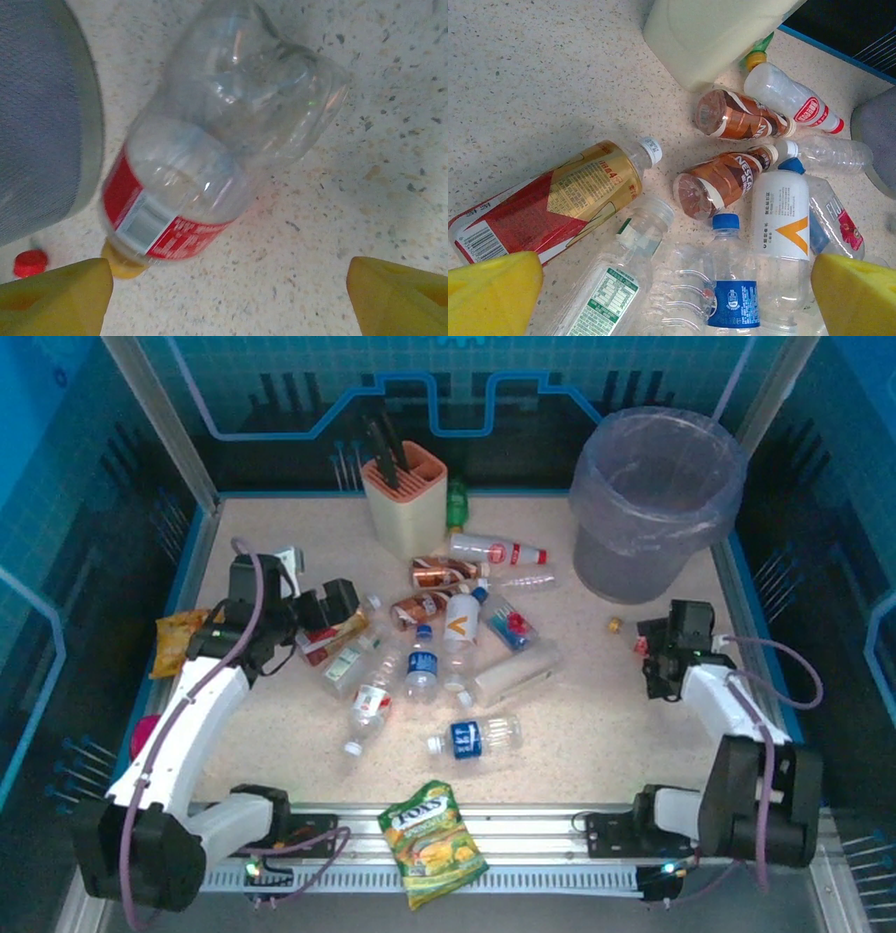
Query: Left/right offset of the blue cap @ 726,222 with respect to the end effector? Give it in millimetres. No need to be exact. Return JSON. Count right as positive.
Result: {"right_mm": 56}
Query: Teleop check — nudging the hand 100 millimetres forward, would it still be short of the blue cap @ 726,222? Return JSON.
Result: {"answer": true}
